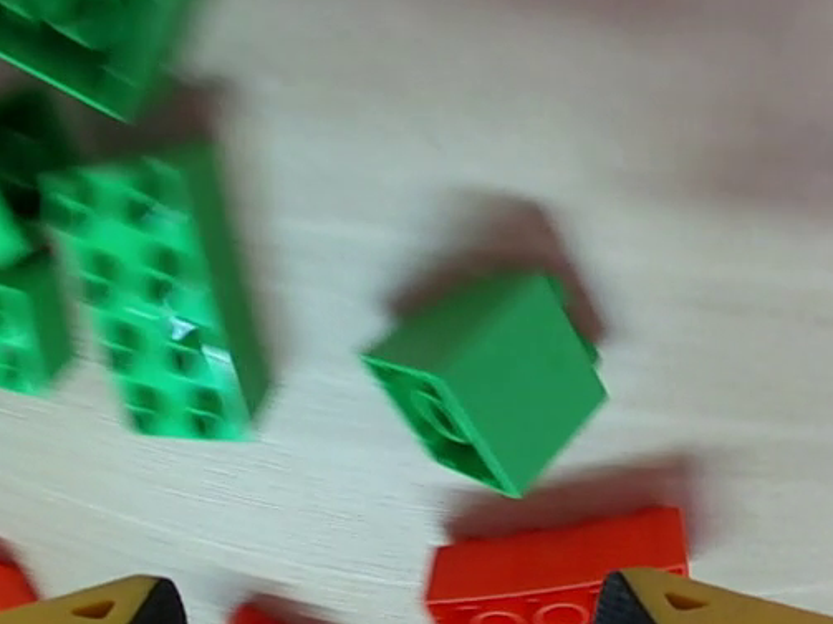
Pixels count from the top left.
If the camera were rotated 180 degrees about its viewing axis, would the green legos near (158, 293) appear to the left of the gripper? No.
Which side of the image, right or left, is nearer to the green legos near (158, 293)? Left.
